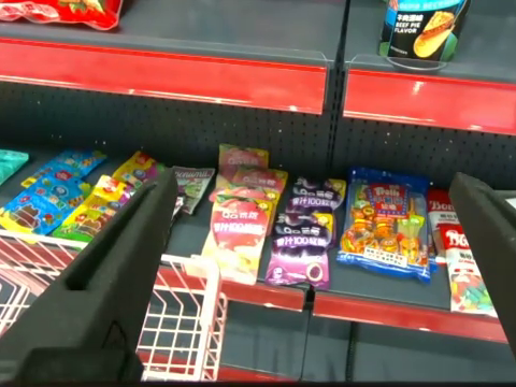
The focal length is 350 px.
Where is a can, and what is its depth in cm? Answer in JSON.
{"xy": [423, 23], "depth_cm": 26.6}
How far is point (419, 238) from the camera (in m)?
0.633
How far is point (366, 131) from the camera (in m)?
0.676
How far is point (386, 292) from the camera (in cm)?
58.8
